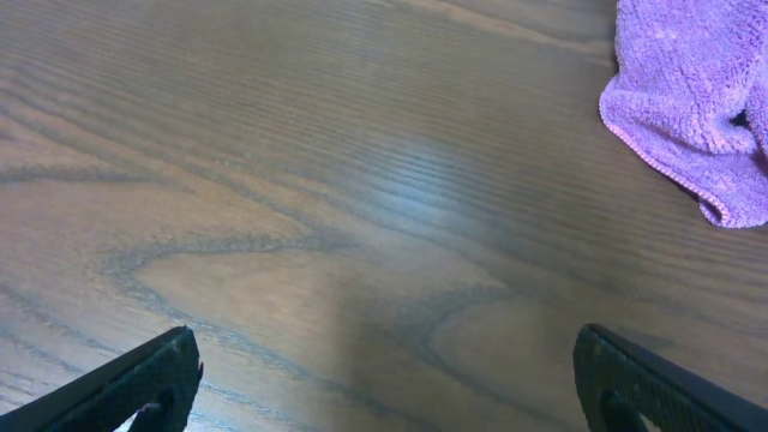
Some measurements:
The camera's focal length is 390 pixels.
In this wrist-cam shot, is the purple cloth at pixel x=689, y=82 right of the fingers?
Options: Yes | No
Yes

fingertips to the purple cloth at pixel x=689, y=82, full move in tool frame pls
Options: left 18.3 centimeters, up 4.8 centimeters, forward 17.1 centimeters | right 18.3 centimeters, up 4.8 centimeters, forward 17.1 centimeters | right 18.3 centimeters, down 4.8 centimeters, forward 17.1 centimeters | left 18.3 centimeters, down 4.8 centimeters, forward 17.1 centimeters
right 18.3 centimeters, up 4.8 centimeters, forward 17.1 centimeters

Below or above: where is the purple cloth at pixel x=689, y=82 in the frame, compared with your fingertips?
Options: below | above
above

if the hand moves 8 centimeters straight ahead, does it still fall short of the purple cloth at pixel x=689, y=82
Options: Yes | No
Yes

